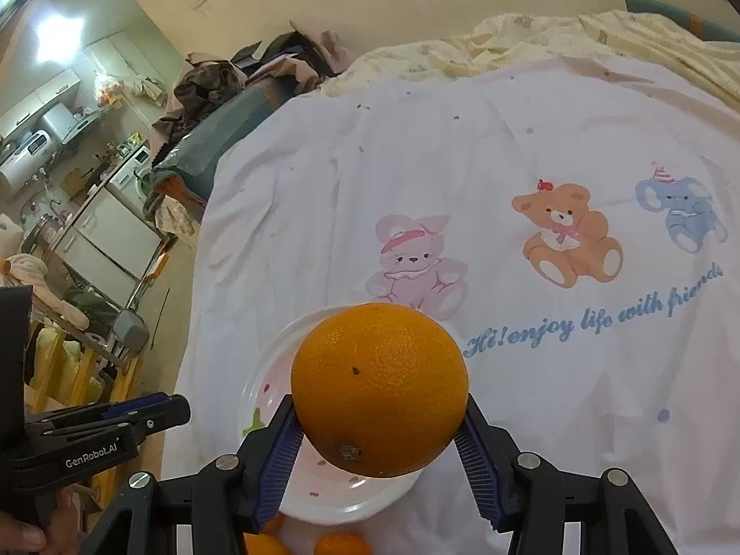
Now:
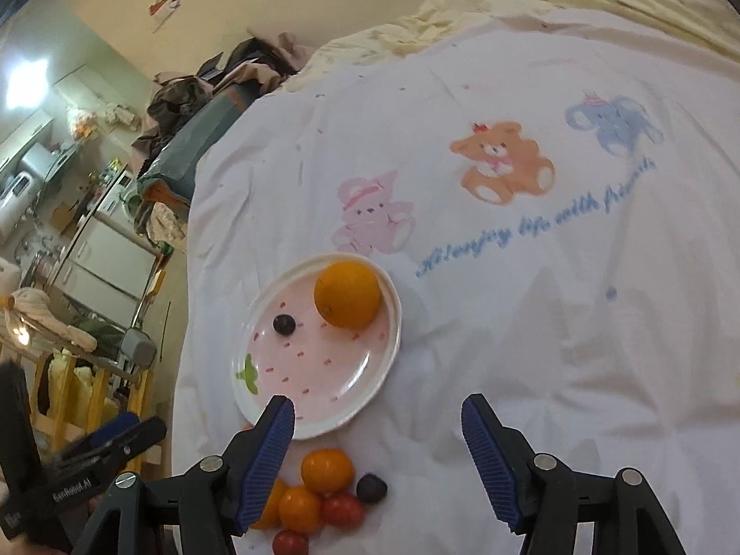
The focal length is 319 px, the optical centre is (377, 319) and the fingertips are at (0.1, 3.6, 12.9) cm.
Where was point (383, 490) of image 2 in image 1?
out of view
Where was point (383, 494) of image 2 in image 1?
out of view
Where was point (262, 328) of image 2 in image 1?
[274, 379]
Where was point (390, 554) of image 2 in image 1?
out of view
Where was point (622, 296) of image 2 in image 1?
[672, 418]
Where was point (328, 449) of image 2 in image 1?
[345, 535]
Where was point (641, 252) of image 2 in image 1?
[696, 370]
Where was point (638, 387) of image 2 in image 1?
[667, 508]
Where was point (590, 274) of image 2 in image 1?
[643, 384]
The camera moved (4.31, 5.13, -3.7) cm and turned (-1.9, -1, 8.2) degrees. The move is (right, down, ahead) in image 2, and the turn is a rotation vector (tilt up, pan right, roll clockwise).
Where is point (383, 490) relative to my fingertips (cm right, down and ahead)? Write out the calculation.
Match in image 1: out of view, so can't triangulate
Depth by eye ≈ 21.8 cm
Right of the camera ≈ 0.4 cm
Down from the camera ≈ 13.1 cm
From the fingertips = (right, down, depth) - fingertips = (0.4, 13.1, 21.8) - (0.1, 3.6, 12.9) = (0.3, 9.5, 8.9) cm
Would closing now pinch that exact spot? no
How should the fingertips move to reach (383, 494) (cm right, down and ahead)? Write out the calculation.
Match in image 1: out of view, so can't triangulate
Depth by eye ≈ 21.6 cm
Right of the camera ≈ 0.4 cm
Down from the camera ≈ 13.3 cm
From the fingertips = (right, down, depth) - fingertips = (0.4, 13.3, 21.6) - (0.1, 3.6, 12.9) = (0.3, 9.7, 8.7) cm
Would closing now pinch that exact spot? no
